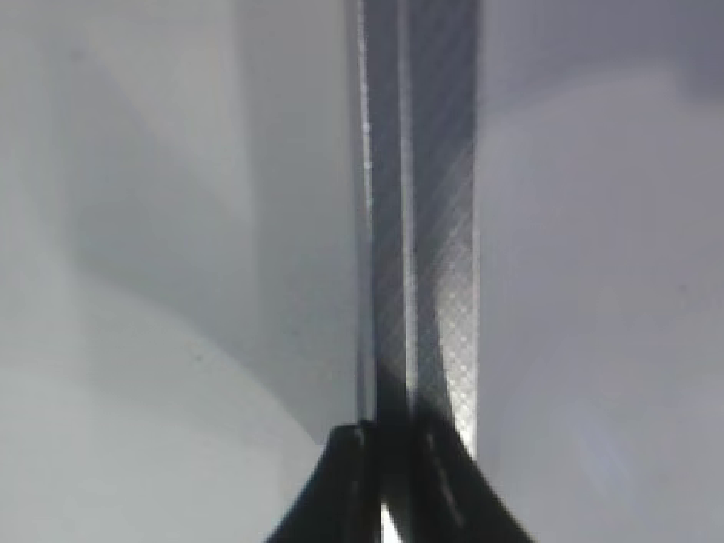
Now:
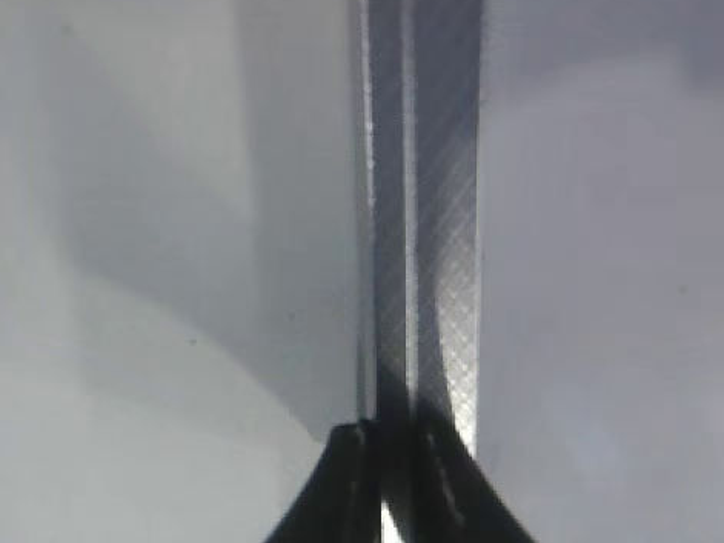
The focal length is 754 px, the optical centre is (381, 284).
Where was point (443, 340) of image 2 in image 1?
[442, 341]
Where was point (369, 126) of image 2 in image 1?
[366, 127]
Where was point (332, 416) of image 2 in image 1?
[332, 417]
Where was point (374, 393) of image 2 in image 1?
[373, 394]
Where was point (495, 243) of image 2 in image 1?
[495, 246]
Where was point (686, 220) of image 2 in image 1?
[686, 222]
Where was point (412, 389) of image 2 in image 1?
[412, 390]
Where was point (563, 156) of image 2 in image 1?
[562, 159]
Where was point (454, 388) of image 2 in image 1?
[453, 388]
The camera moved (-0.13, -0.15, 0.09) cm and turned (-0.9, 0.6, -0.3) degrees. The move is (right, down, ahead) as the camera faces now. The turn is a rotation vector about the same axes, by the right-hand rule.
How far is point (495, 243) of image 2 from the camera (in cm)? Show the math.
In image 1: (495, 246)
Lens distortion: small
Without the rotation = (495, 246) rotated by (0.9, -0.6, 0.3) degrees = (487, 235)
Disparity in x = 487 - 495 = -8 px, too small to triangulate
Depth by eye ≈ 13.9 cm
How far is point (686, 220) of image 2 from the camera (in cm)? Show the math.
In image 1: (686, 222)
Lens distortion: small
Without the rotation = (686, 222) rotated by (0.9, -0.6, 0.3) degrees = (678, 212)
Disparity in x = 678 - 686 = -8 px, too small to triangulate
Depth by eye ≈ 14.2 cm
